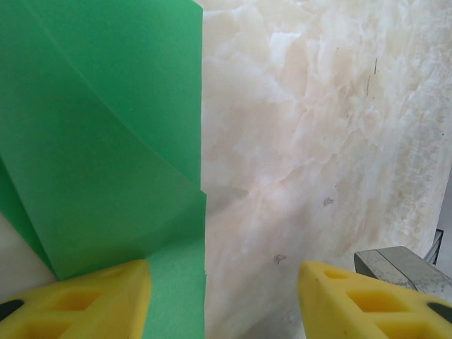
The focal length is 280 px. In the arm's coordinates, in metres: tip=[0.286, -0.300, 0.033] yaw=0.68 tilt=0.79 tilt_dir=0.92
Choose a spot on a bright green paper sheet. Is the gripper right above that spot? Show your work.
Bright green paper sheet: pixel (101, 192)
Going straight down, the gripper lands at: (191, 252)
Offset right in the image ≈ -0.031 m
Offset up in the image ≈ 0.032 m
Image right, in the arm's axes = (cos(yaw), sin(yaw)) = (cos(0.68), sin(0.68)) = (0.778, 0.629)
Image up, in the arm's axes = (-sin(yaw), cos(yaw)) = (-0.629, 0.778)
Move = offset right × image right + offset up × image up = -0.031 × (0.778, 0.629) + 0.032 × (-0.629, 0.778) = (-0.044, 0.005) m
New position = tip + move = (0.286, -0.300) + (-0.044, 0.005) = (0.242, -0.295) m
Distance to move = √((-0.044)² + 0.005²) = 0.044 m
Lined up (within 0.02 m)? 0.044 ≥ 0.02, so no
